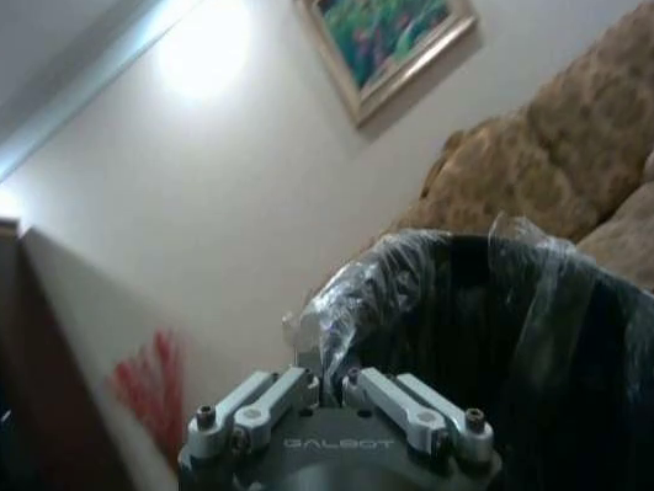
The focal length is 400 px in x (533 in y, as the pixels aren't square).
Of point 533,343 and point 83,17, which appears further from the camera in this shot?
point 83,17

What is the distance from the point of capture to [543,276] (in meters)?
0.32

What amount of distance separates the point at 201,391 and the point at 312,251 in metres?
0.81

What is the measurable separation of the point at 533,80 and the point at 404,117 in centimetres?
71.0

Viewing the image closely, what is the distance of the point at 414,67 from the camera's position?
7.198 ft

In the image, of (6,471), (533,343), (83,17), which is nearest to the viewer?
(533,343)

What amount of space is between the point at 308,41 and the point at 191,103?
706 millimetres

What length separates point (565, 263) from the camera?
1.001 feet

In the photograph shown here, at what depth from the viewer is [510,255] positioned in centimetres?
33.3

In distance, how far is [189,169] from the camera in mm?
2176

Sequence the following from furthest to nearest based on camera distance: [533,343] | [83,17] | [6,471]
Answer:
[83,17]
[6,471]
[533,343]

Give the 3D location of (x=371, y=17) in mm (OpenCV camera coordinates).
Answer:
(242, -951, 2211)

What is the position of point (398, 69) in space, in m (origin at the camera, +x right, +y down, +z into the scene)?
(0.388, -0.728, 2.203)

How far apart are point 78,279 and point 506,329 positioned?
7.815 feet

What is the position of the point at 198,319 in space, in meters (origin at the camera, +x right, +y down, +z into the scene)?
(-0.697, 0.298, 2.141)

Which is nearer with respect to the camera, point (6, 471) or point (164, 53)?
point (6, 471)

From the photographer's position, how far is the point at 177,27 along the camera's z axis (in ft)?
7.21

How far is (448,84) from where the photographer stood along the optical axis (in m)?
2.21

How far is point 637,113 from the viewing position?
182.7 centimetres

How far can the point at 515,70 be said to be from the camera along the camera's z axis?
221.5 centimetres

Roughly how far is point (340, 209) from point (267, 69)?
2.349 ft

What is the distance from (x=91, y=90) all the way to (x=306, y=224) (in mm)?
1345
